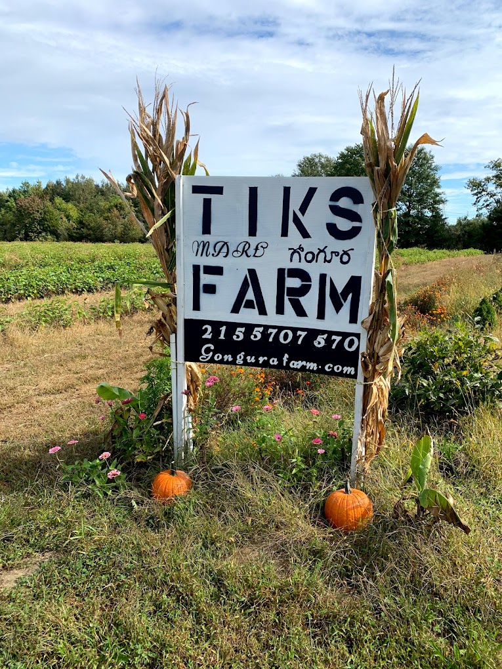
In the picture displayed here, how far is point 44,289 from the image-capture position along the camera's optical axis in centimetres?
1231

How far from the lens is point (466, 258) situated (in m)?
22.9

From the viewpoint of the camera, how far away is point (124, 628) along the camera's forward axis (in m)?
2.12

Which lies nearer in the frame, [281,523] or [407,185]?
[281,523]

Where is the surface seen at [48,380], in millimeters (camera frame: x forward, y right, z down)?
(5520, -2486, 569)

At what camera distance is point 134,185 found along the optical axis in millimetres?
3279

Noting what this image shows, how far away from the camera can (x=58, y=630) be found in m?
2.10

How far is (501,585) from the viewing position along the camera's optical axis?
2.27 meters

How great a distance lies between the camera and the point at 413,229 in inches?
2020

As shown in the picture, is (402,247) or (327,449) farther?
(402,247)

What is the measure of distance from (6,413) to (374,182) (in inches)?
164

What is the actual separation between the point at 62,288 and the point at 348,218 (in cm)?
1155

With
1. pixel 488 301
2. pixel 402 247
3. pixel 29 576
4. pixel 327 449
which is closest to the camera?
pixel 29 576

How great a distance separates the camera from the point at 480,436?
3.41m

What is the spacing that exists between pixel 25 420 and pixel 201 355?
226cm

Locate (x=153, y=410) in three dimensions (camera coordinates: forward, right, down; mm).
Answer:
(3646, -794, 616)

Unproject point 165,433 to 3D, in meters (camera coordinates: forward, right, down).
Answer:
(3.60, -0.69, 0.79)

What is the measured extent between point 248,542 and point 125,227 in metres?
49.5

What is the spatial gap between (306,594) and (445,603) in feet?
2.20

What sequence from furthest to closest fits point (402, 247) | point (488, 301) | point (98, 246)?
1. point (402, 247)
2. point (98, 246)
3. point (488, 301)

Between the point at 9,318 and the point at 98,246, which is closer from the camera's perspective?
the point at 9,318

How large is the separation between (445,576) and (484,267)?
13.3m

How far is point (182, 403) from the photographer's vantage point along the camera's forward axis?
3.36 metres
